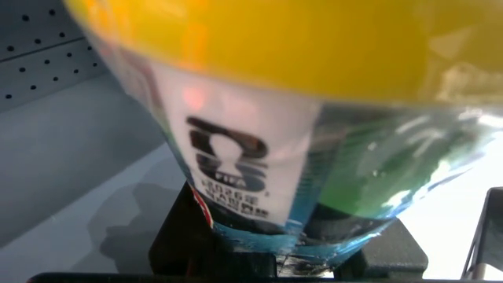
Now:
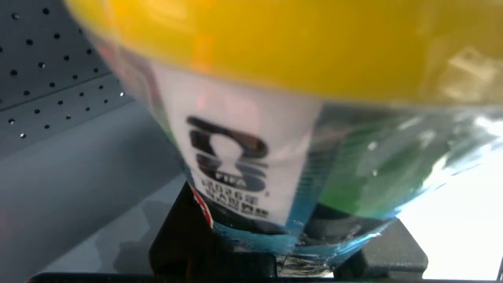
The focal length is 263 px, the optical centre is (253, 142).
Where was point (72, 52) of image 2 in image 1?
[30, 9]
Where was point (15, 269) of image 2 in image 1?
out of view
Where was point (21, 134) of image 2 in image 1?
out of view
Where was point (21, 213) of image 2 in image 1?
out of view
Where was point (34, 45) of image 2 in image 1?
out of view
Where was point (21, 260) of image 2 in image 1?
out of view
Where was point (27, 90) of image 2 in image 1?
out of view
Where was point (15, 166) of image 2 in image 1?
out of view
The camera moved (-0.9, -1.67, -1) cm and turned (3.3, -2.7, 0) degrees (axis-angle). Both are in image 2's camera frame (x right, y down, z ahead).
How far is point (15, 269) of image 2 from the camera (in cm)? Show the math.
Match in image 1: out of view, so can't triangulate
Estimated depth ~ 22.2 cm
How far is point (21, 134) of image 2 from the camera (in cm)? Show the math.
Match in image 1: out of view, so can't triangulate
Estimated depth ~ 29.7 cm
